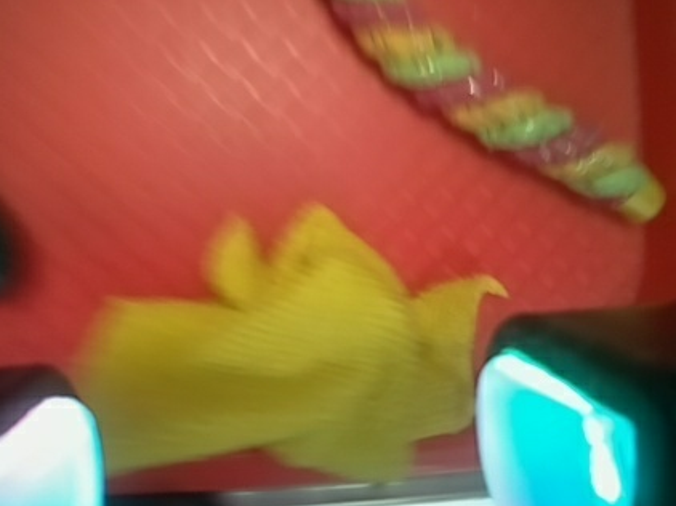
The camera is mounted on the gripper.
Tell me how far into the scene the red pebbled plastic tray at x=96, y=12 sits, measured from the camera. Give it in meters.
~0.157 meters
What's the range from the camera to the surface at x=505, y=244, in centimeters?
~18.8 centimeters
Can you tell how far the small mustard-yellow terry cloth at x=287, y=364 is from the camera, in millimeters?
~168 millimeters
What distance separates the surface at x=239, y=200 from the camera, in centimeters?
~17.1 centimeters
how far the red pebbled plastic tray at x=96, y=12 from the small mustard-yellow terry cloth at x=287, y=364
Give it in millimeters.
~128 millimeters
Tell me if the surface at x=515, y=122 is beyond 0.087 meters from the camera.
yes
